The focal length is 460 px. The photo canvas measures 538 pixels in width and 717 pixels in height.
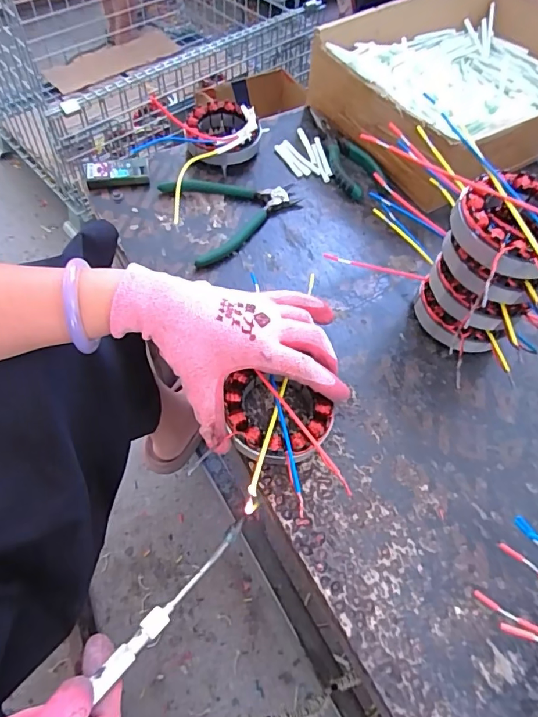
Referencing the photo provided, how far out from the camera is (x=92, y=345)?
0.348 metres

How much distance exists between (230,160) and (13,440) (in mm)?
361

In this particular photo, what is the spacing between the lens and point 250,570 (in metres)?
0.829

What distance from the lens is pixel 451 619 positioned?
321 mm

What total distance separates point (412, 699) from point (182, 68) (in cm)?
114.6

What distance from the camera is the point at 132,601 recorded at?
791mm

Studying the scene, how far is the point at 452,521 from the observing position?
13.95 inches

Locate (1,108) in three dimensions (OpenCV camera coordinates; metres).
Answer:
(-0.713, -0.668, 1.187)

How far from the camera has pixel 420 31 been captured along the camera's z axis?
59.7 cm

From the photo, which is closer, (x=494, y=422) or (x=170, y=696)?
(x=494, y=422)

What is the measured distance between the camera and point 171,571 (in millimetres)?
821

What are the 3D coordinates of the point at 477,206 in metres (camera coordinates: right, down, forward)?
(0.152, -0.112, 0.341)

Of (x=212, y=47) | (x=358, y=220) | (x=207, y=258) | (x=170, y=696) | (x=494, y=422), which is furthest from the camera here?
(x=212, y=47)

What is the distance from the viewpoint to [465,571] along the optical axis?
33.7 cm

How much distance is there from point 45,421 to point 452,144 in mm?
446

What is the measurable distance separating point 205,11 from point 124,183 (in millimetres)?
1424

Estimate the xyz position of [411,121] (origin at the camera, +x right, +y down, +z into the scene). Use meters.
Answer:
(0.141, -0.236, 0.456)

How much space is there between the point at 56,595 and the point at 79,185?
0.907 meters

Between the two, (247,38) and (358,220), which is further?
(247,38)

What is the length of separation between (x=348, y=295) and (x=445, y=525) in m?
0.218

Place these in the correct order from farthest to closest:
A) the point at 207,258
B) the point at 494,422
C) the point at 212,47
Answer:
the point at 212,47 > the point at 207,258 > the point at 494,422

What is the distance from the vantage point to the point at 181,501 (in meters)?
0.880

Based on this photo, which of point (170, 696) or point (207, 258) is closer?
point (207, 258)
